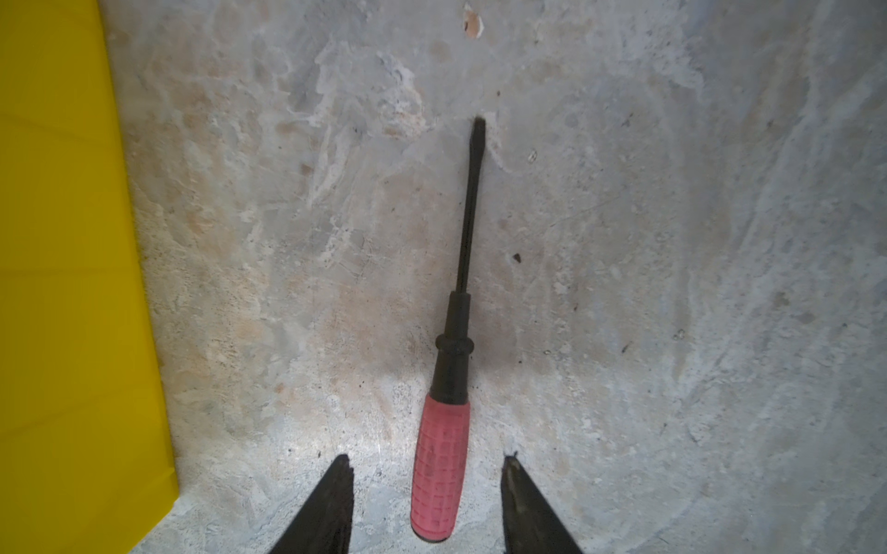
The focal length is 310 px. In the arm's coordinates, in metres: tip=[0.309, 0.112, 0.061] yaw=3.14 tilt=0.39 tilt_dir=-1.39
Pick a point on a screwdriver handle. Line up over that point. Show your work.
Screwdriver handle: pixel (441, 447)
Spot straight below the gripper: (434, 411)
Error right in the image ≈ 0.003 m
Error up in the image ≈ -0.014 m
Image right, in the arm's axes = (cos(yaw), sin(yaw)) = (cos(3.14), sin(3.14)) = (-1.000, 0.002)
Image up, in the arm's axes = (-sin(yaw), cos(yaw)) = (-0.002, -1.000)
Move = error right · image right + error up · image up = 0.003 · (-1.000, 0.002) + (-0.014) · (-0.002, -1.000) = (-0.003, 0.014) m
New position = tip + move = (0.309, 0.112) + (-0.003, 0.014) = (0.306, 0.126) m
Distance to move = √((-0.003)² + 0.014²) = 0.014 m
Lined up to begin with (within 0.02 m)? 0.014 < 0.02, so yes
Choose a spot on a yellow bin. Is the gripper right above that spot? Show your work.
Yellow bin: pixel (88, 472)
Spot straight below the gripper: (434, 411)
Error right in the image ≈ -0.121 m
Error up in the image ≈ -0.009 m
Image right, in the arm's axes = (cos(yaw), sin(yaw)) = (cos(3.14), sin(3.14)) = (-1.000, 0.002)
Image up, in the arm's axes = (-sin(yaw), cos(yaw)) = (-0.002, -1.000)
Move = error right · image right + error up · image up = -0.121 · (-1.000, 0.002) + (-0.009) · (-0.002, -1.000) = (0.121, 0.009) m
New position = tip + move = (0.309, 0.112) + (0.121, 0.009) = (0.430, 0.121) m
Distance to move = √(0.121² + 0.009²) = 0.121 m
Lined up (within 0.02 m)? 0.121 ≥ 0.02, so no
